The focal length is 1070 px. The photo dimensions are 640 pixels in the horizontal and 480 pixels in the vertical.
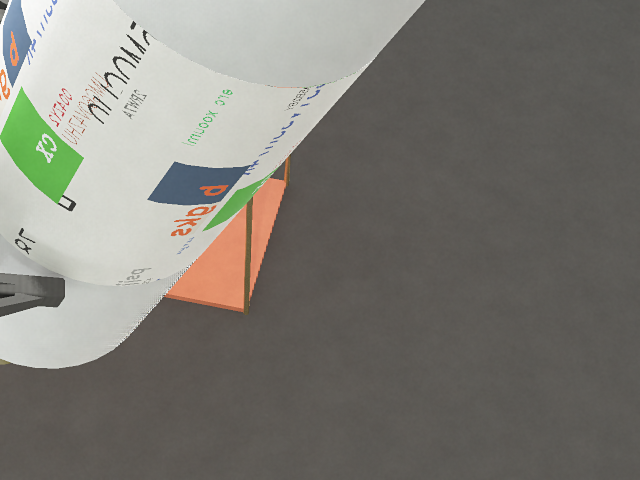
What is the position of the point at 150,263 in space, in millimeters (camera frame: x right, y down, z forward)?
(-51, 7, 320)

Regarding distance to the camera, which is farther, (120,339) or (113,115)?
(120,339)

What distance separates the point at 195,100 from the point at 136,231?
2.59 inches

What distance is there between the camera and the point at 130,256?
0.312m

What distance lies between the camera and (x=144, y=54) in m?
0.236

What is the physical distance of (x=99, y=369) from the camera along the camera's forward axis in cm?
157.8

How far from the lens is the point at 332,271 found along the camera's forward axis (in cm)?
174.6

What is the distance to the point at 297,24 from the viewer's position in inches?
8.69

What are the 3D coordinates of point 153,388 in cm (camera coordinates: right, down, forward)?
(-24.3, 21.7, 156.1)

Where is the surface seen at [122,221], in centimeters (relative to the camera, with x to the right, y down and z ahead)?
(-5.4, -0.5, 29.3)

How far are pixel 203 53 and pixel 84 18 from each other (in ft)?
0.101

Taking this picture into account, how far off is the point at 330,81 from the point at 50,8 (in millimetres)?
68

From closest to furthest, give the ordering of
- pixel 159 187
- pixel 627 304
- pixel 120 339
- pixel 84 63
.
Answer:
1. pixel 84 63
2. pixel 159 187
3. pixel 120 339
4. pixel 627 304

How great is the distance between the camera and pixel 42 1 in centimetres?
25.2

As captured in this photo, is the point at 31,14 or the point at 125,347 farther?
the point at 125,347

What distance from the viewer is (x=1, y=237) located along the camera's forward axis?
1.055 ft

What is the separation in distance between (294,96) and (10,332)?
0.167 meters

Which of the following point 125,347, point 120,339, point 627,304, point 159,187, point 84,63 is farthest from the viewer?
point 627,304

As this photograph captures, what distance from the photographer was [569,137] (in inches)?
79.74

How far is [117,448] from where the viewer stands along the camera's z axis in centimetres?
148.8

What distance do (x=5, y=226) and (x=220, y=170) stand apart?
0.266ft

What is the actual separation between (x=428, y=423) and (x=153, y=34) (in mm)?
1373
